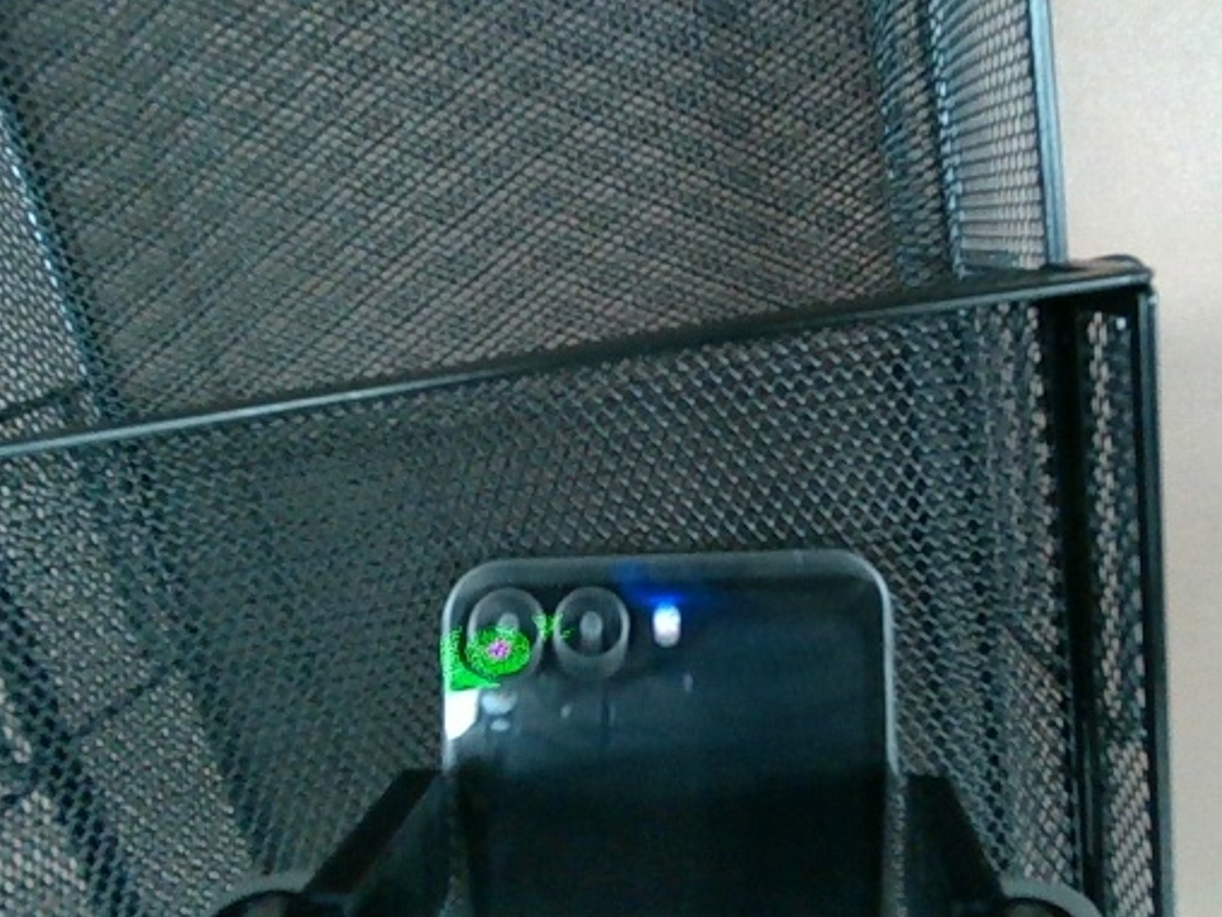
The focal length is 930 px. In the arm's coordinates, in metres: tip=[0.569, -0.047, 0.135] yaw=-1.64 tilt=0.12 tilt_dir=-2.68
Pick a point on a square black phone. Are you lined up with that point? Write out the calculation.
Square black phone: pixel (669, 793)
Going straight down, the gripper lands at: (682, 810)
Error right in the picture ≈ -0.002 m
Error up in the picture ≈ 0.014 m
Picture right, in the arm's axes = (cos(yaw), sin(yaw)) = (cos(-1.64), sin(-1.64)) = (-0.069, -0.998)
Picture up, in the arm's axes = (-sin(yaw), cos(yaw)) = (0.998, -0.069)
Move = error right · picture right + error up · picture up = -0.002 · (-0.069, -0.998) + 0.014 · (0.998, -0.069) = (0.014, 0.001) m
Target = tip + move = (0.569, -0.047) + (0.014, 0.001) = (0.583, -0.046) m
Distance to move = √(0.014² + 0.001²) = 0.014 m
Lined up (within 0.02 m)? 0.014 < 0.02, so yes
